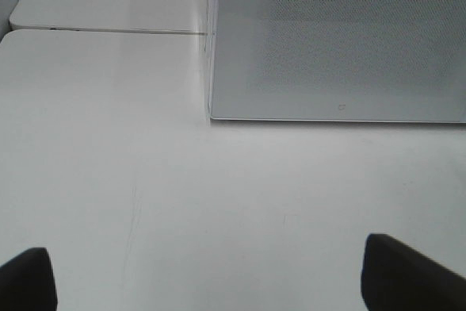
[request] Is the gap between the fingertips and the microwave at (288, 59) smaller than 260 mm? Write 1 for yes and 0 for no.
[reply] 0
